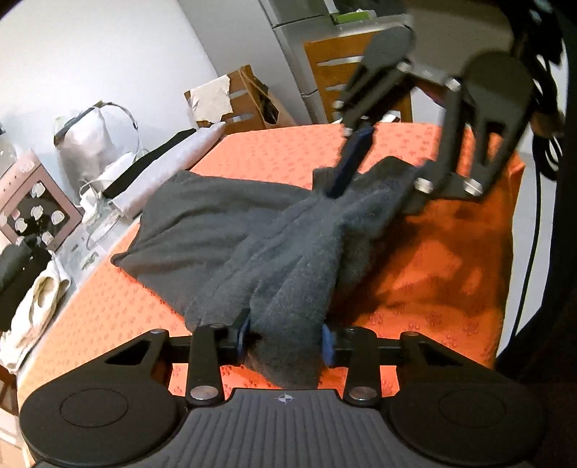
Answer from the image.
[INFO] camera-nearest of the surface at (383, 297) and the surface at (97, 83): The surface at (383, 297)
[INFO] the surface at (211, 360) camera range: 8 cm
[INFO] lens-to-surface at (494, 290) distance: 15 cm
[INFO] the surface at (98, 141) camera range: 63 cm
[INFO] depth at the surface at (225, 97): 105 cm
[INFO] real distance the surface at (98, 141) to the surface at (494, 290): 95 cm
